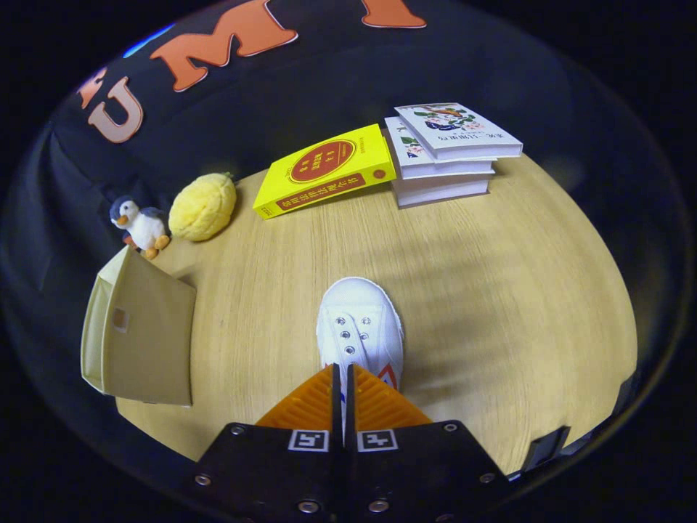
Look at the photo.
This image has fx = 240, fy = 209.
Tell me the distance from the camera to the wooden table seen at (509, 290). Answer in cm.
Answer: It's roughly 23.3 cm from the lens.
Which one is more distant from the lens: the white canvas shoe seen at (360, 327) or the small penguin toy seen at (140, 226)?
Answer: The small penguin toy is the farther one.
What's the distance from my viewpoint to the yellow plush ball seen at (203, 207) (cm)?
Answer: 40.1 cm, roughly.
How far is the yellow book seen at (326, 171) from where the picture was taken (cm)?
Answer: I'd say 37.6 cm.
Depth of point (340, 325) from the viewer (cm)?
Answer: The camera is 22.0 cm from point (340, 325).
